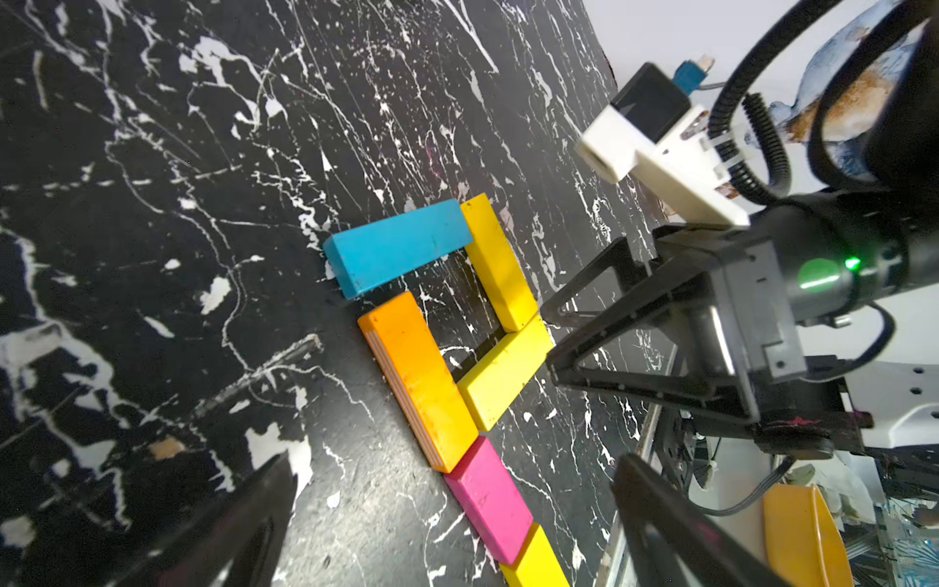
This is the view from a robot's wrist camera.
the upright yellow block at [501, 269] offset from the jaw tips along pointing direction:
14.1 centimetres
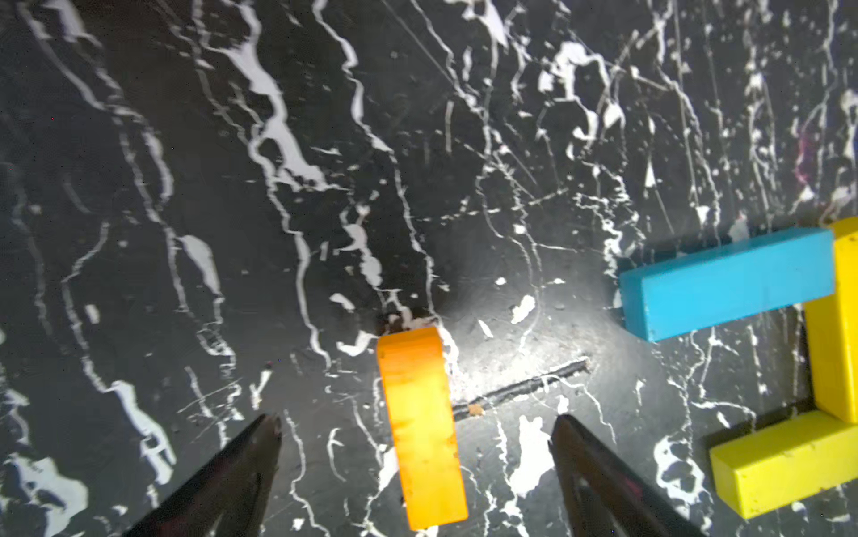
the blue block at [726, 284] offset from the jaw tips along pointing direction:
5.2 centimetres
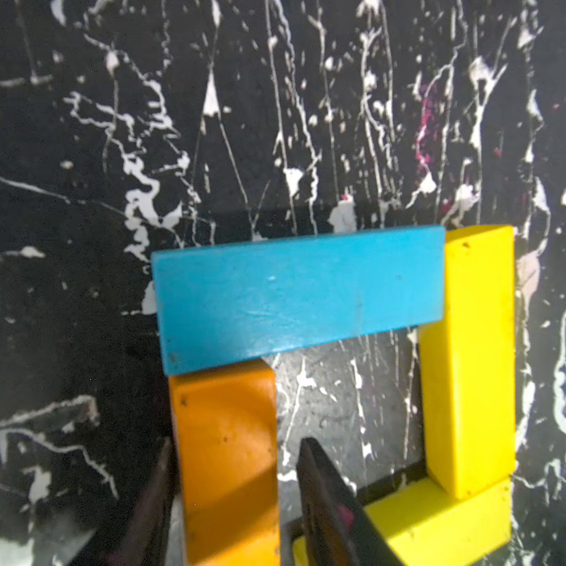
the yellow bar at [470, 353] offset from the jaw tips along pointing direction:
2.1 centimetres
